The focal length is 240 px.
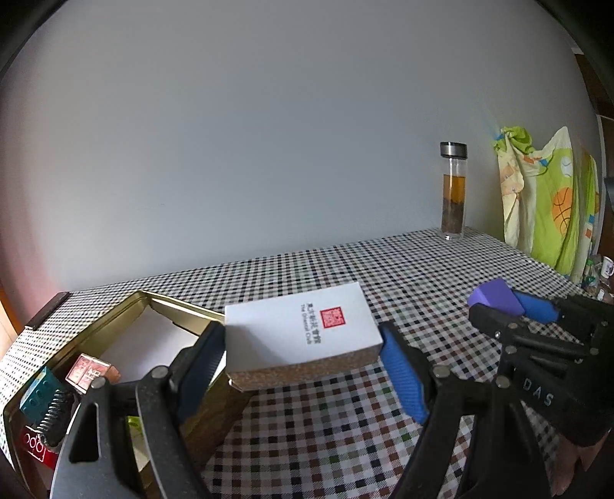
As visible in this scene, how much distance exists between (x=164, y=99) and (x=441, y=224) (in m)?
0.61

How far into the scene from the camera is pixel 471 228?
489 mm

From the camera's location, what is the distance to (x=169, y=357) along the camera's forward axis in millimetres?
201

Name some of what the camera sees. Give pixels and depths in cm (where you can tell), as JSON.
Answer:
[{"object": "open gold tin", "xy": [115, 315], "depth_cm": 21.0}, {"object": "teal brick", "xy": [37, 395]}, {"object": "small reddish packet", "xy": [86, 374]}, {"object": "white box", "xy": [299, 326], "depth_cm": 10.7}, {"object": "plain wall", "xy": [269, 134], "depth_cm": 35.8}, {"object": "purple block", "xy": [497, 296], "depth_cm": 12.5}]

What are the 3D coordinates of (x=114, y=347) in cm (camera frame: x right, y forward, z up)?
(-22.0, 19.9, -10.2)

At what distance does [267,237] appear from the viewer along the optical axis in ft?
1.42

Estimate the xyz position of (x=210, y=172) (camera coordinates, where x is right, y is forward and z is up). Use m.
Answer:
(-0.157, 0.368, 0.156)

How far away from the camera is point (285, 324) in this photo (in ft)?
0.35

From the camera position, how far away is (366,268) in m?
0.36

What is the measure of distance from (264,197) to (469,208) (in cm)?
50.6

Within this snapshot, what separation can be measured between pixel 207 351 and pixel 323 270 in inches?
11.24

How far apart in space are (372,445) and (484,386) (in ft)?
0.33

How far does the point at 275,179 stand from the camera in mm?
392

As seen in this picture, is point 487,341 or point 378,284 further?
point 378,284

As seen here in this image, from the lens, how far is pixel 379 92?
0.35m

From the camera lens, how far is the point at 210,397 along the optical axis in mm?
121

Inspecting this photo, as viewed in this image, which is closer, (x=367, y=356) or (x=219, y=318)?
(x=367, y=356)

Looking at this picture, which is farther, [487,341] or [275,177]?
[275,177]
